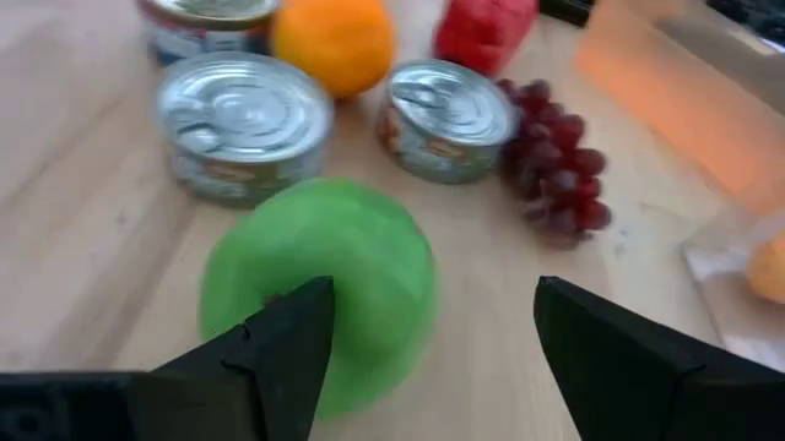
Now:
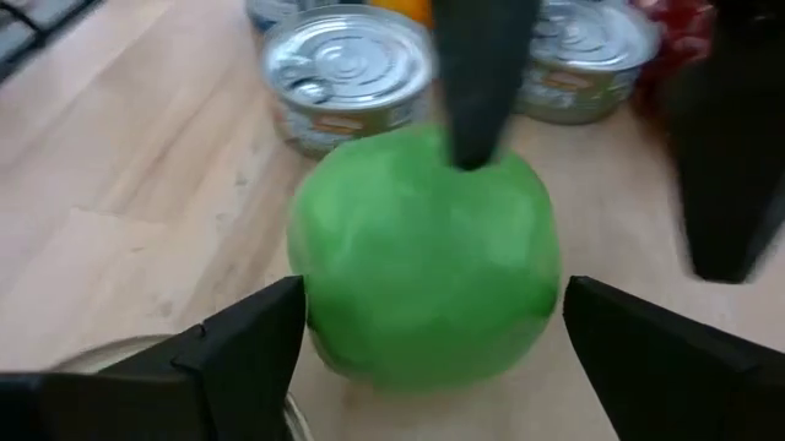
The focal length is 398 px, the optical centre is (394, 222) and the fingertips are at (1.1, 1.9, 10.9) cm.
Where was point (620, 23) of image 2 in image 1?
[490, 103]
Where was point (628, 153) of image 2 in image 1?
[491, 213]
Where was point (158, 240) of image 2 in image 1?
[17, 277]
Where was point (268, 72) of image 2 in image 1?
[161, 112]
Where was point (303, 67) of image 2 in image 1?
[198, 112]
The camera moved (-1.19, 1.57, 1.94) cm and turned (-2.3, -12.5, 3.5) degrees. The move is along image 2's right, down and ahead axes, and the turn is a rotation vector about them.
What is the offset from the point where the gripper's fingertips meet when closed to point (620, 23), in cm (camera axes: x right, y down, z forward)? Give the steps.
In image 1: (490, 103)
Lens distortion: small
With the camera's turn undone = (490, 103) rotated by (2.3, 12.5, -3.5) degrees = (582, 66)
Shift in y = 66 − 23 = 43 px
Pixels from centre = 66 − 222 = -156 px
Depth = (focal length × move down − pixels from centre × move ahead) / shift = (398 × 1.57 − (-156) × 1.94) / 43 = (624.86 − (-302.64)) / 43 = 927.5 / 43 = 21.6 cm
Right of the camera ≈ 12.4 cm
Down from the camera ≈ -10.9 cm
Offset = (right, down, depth) − fingertips = (12.4, -10.9, 21.6) − (1.1, 1.9, 10.9) = (11.3, -12.8, 10.7) cm
Between the fingers? no
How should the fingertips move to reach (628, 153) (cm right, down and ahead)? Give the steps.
In image 1: (491, 213)
Lens distortion: small
With the camera's turn undone = (491, 213) rotated by (2.3, 12.5, -3.5) degrees = (589, 186)
Shift in x = 589 − 628 = -39 px
Pixels from centre = 589 − 394 = 195 px
Depth = (focal length × move right − pixels from centre × move ahead) / shift = (398 × (-1.19) − 195 × 1.94) / (-39) = (-473.62 − 378.3) / (-39) = -851.92 / (-39) = 21.8 cm
Right of the camera ≈ 13.0 cm
Down from the camera ≈ -3.8 cm
Offset = (right, down, depth) − fingertips = (13.0, -3.8, 21.8) − (1.1, 1.9, 10.9) = (11.9, -5.7, 10.9) cm
Between the fingers? no
